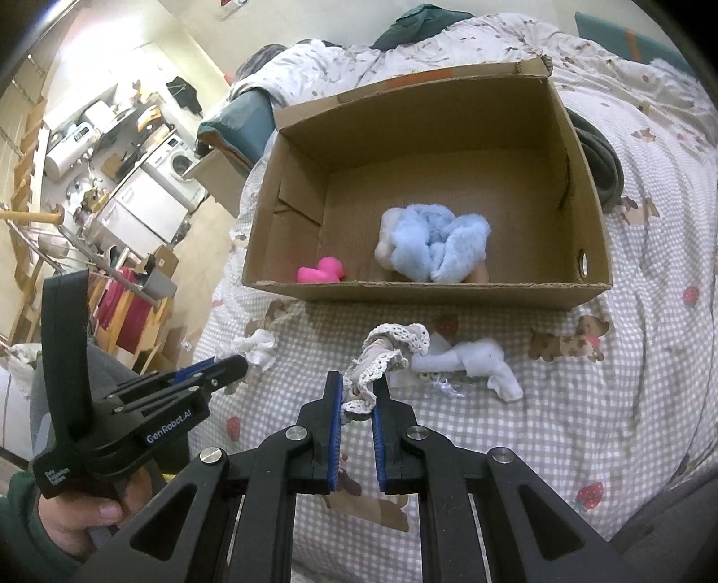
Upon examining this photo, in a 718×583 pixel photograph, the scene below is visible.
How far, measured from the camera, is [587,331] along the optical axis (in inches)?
6.30

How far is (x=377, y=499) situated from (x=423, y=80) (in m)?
0.49

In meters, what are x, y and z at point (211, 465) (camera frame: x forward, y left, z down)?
(0.057, 0.039, 0.041)

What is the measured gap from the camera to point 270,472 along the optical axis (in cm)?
6.0

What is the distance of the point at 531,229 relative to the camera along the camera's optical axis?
0.21 metres

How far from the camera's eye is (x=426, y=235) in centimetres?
22.1

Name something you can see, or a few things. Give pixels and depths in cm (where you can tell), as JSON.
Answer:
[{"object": "cardboard box", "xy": [426, 294]}, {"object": "checked bed cover", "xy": [561, 404], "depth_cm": 14.0}]

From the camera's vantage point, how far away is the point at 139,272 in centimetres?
154.3

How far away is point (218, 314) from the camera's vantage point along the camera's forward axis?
1.216 feet

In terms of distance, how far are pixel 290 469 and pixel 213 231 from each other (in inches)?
86.20

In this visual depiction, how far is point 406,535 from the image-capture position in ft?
0.49

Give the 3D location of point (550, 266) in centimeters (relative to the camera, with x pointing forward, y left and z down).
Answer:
(20.0, -17.3, -4.0)

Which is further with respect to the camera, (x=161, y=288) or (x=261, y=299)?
(x=161, y=288)

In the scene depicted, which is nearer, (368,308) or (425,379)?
(425,379)

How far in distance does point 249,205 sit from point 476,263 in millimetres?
465

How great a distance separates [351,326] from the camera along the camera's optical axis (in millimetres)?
267

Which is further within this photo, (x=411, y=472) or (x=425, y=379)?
(x=425, y=379)

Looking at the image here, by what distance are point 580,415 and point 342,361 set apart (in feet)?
0.67
